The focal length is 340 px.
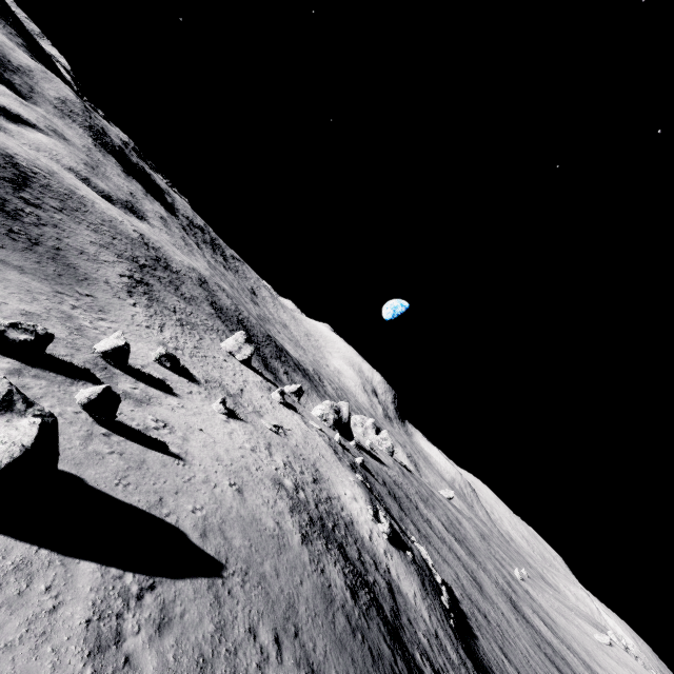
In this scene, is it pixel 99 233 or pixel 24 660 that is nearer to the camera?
pixel 24 660

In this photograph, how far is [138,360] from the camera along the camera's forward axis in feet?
97.1

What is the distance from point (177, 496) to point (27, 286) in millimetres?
26837

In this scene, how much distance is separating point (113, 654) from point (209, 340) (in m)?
54.5

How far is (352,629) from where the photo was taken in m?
14.6

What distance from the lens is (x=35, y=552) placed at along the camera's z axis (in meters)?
7.78

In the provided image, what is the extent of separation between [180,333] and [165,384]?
23926 millimetres

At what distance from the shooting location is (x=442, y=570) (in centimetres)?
4888

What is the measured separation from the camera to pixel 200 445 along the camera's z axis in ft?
65.6

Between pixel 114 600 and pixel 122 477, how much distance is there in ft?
16.4

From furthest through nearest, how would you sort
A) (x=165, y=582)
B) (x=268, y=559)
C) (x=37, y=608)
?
(x=268, y=559)
(x=165, y=582)
(x=37, y=608)

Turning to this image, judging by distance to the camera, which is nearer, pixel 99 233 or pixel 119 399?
pixel 119 399

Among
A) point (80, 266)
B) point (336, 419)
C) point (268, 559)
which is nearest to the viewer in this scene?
point (268, 559)

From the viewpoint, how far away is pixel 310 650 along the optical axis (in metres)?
11.4

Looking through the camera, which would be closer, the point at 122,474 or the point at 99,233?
the point at 122,474

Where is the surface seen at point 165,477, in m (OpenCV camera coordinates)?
(-7.16, 5.88, 14.10)

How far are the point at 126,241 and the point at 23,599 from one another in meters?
70.6

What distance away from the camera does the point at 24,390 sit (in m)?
13.9

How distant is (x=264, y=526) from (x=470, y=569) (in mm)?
69319

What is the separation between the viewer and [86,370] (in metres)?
20.4

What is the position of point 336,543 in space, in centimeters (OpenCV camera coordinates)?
(-3, 1340, 2183)

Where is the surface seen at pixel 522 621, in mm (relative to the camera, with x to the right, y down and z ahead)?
(36782, 56372, 66688)

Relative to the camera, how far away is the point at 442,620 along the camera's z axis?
28.5 metres
